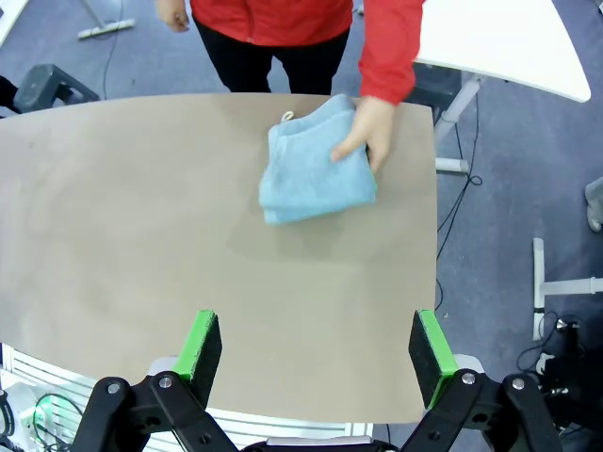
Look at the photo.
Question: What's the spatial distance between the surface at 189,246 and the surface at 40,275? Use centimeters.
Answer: Around 38 centimeters.

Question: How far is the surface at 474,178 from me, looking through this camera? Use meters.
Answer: Around 1.52 meters.

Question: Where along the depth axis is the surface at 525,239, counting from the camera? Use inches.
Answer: 57 inches, roughly.

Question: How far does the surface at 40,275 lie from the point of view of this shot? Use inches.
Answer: 23 inches, roughly.

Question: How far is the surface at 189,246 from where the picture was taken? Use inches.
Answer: It's 23 inches away.

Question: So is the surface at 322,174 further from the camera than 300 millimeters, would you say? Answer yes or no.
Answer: yes

